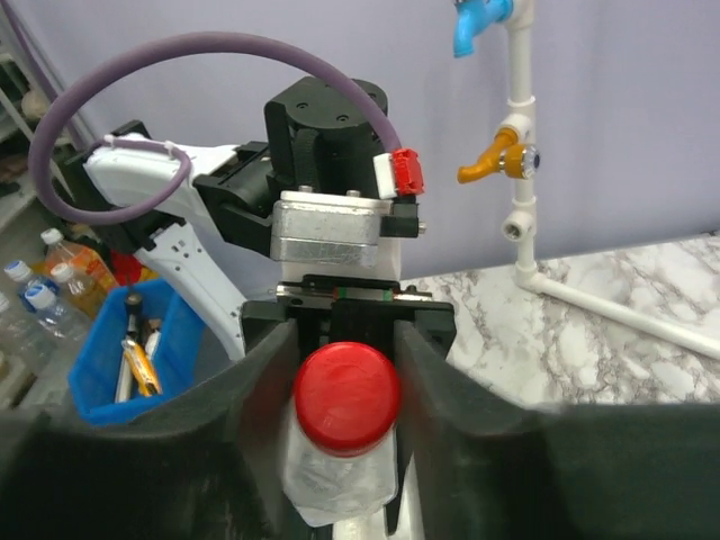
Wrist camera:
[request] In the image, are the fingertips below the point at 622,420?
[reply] No.
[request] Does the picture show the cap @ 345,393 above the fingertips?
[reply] No.
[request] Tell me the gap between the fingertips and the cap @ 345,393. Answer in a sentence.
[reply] The distance from the fingertips to the cap @ 345,393 is 3.1 centimetres.
